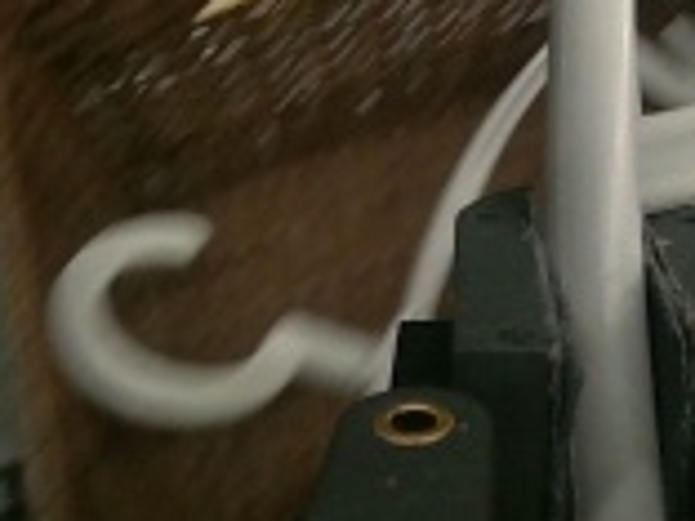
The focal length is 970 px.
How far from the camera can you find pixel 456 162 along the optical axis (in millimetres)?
360

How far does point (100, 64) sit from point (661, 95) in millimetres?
196

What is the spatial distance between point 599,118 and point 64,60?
26.0cm

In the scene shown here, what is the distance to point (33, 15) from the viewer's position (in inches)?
12.24

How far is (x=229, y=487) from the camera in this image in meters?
0.31

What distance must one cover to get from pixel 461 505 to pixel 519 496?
17 millimetres

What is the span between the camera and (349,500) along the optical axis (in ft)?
0.22

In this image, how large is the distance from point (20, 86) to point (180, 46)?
0.07 metres

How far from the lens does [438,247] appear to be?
0.33 meters

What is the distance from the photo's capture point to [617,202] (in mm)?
93

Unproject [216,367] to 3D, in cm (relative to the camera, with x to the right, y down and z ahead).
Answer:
(-4.1, 3.5, 33.0)

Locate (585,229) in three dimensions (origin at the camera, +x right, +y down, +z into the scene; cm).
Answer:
(2.4, -0.3, 9.3)

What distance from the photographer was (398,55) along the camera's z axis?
1.229 feet

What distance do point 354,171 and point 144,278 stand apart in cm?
8.3

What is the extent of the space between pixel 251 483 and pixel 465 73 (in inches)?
6.99

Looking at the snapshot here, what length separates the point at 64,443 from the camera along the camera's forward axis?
0.21 m

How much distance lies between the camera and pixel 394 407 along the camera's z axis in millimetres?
76

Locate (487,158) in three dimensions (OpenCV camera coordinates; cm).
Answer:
(4.7, -3.4, 31.4)
